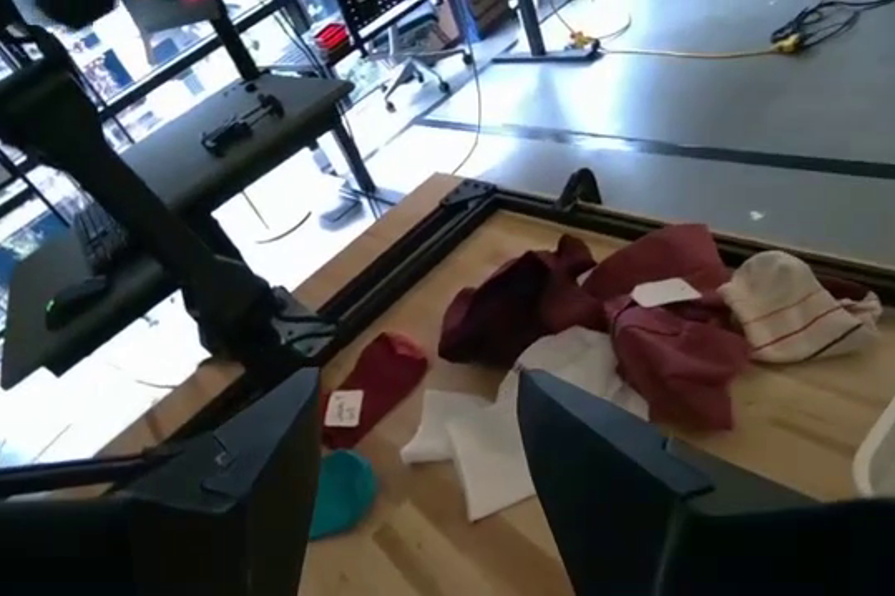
**Question:** If a hook dragged the maroon garment near <676, 344> horizontally until it lined up with the picture's centre, would it move right or left?
[a] right
[b] left
**Answer:** b

**Question:** If arms enter from the left and right edges of the photo and the nearer arm always does the grasp, should the right arm take the cloth near <809, 316>?
[a] yes
[b] no
**Answer:** a

